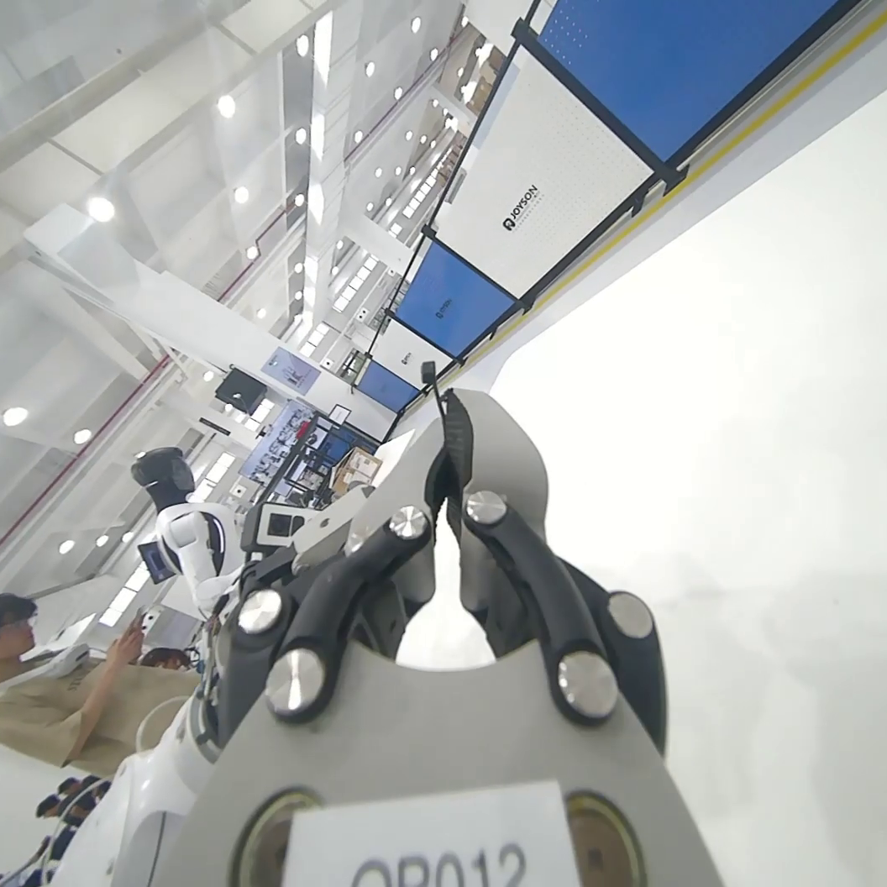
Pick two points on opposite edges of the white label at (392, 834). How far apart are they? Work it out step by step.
True size ≈ 3.2 cm
Opposite edges: (290, 834), (569, 834)
Size in pixels = 569 − 290 = 279 px
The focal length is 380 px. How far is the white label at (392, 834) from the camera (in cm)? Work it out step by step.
Distance from the camera = focal length × true size / size in pixels = 380 × 3.2 / 279 = 4.4 cm
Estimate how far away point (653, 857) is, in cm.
4.2
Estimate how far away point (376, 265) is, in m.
5.82
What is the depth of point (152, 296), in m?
3.59
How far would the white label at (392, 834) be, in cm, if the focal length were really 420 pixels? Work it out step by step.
Distance from the camera = focal length × true size / size in pixels = 420 × 3.2 / 279 = 4.8 cm
